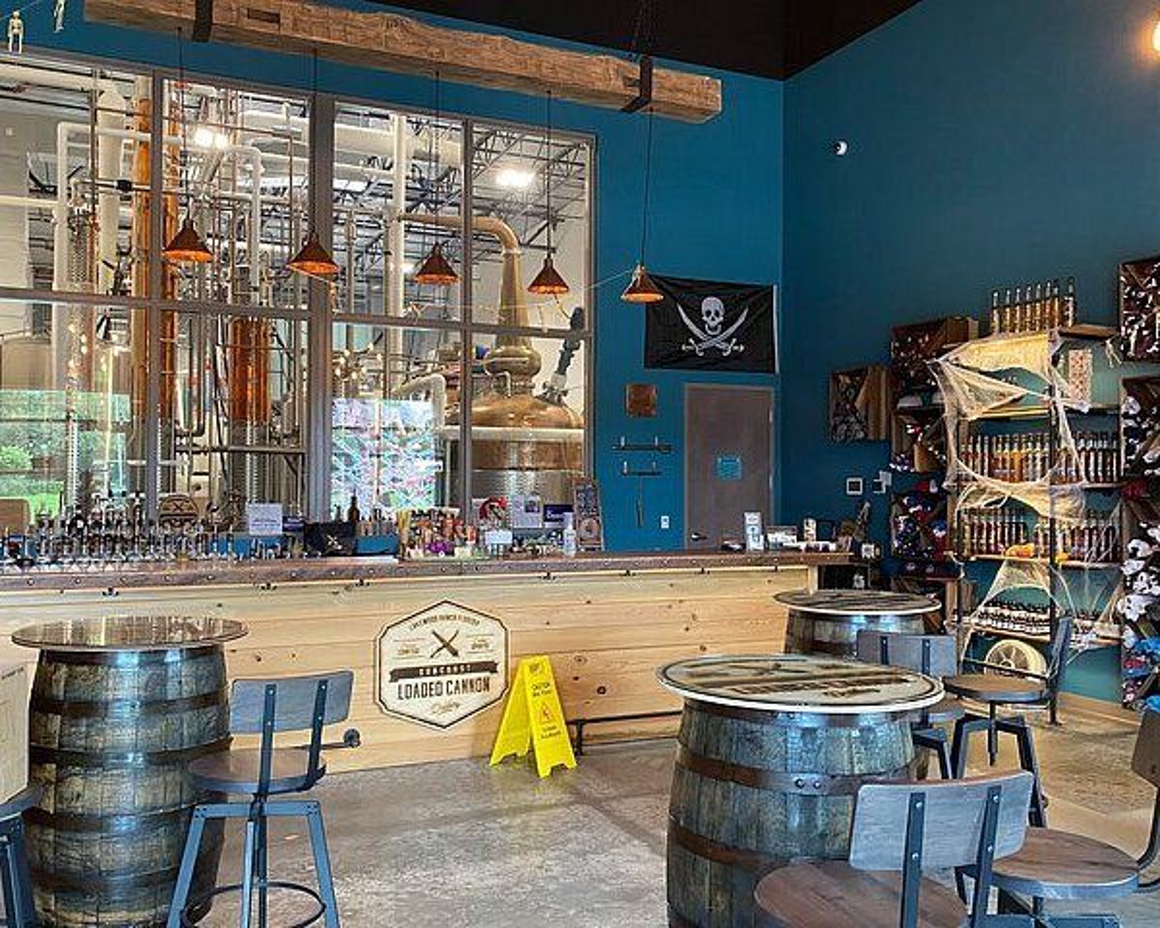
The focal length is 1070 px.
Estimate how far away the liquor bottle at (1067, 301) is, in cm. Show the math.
Endpoints: (1068, 277), (1068, 326)
True size ≈ 31.5 cm
Size in pixels = 326 - 277 = 49 px
Depth = focal length * true size / size in pixels = 1070 * 31.5 / 49 = 687.9 cm
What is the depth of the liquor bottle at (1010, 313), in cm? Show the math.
Endpoints: (1009, 290), (1009, 332)
True size ≈ 28.3 cm
Size in pixels = 332 - 290 = 42 px
Depth = focal length * true size / size in pixels = 1070 * 28.3 / 42 = 721.0 cm
